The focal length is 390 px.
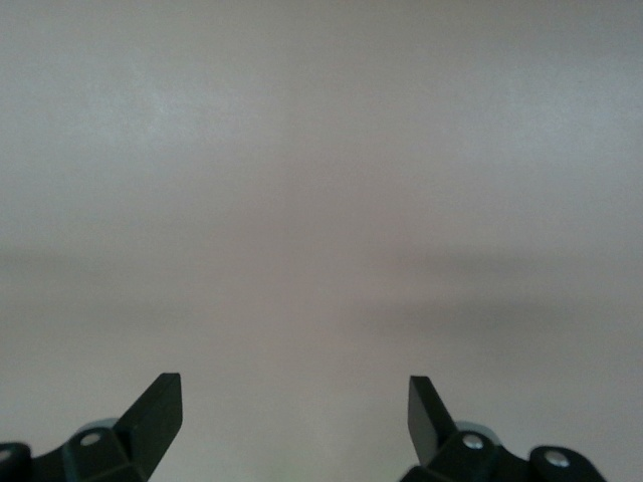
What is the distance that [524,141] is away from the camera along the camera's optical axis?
51.5 cm

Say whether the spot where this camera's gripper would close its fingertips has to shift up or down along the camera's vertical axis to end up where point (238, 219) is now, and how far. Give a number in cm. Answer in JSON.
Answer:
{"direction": "up", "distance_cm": 9.2}

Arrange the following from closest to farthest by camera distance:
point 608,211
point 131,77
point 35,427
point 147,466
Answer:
point 147,466, point 131,77, point 608,211, point 35,427

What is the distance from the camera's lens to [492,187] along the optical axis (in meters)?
0.53

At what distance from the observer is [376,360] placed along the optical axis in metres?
0.58

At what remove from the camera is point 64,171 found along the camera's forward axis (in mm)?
521

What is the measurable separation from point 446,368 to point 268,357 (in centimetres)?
26.6

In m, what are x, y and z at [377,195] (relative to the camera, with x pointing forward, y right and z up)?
(0.529, 0.072, 0.064)

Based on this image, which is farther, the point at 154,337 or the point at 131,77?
the point at 154,337

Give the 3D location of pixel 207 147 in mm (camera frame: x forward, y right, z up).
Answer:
(515, -155, 127)

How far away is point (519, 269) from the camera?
0.55 meters

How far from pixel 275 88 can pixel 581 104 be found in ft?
1.31

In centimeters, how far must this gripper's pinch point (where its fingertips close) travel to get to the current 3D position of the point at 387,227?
39.5

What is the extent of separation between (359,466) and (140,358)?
379 millimetres

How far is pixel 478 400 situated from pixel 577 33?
1.720ft

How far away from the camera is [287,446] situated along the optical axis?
60.6 centimetres

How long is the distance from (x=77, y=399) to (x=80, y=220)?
10.97 inches

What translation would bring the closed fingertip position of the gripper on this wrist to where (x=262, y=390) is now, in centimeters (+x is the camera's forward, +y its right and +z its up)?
(42.3, -8.2, -16.4)

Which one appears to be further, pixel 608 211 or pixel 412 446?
pixel 412 446

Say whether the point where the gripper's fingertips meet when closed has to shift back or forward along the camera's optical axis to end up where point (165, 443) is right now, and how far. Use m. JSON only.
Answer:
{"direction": "back", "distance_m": 0.031}

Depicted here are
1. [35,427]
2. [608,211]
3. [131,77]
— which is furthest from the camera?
[35,427]

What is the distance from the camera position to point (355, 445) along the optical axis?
0.61 m

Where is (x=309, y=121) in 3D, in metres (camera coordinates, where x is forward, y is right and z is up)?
(0.509, -0.019, 0.160)

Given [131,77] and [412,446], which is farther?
[412,446]

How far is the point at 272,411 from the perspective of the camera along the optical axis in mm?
594

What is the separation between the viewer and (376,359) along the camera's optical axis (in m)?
0.58

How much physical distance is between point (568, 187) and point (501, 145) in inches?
4.39
